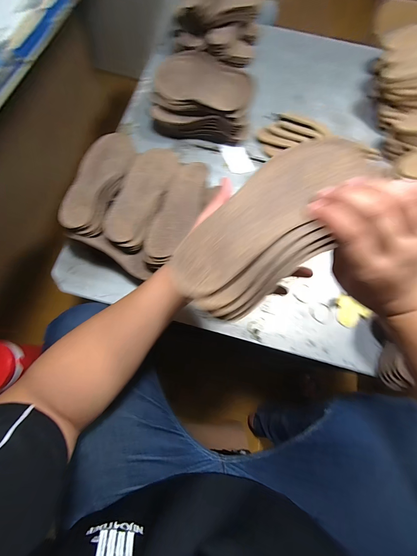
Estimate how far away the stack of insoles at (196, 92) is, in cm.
58.8
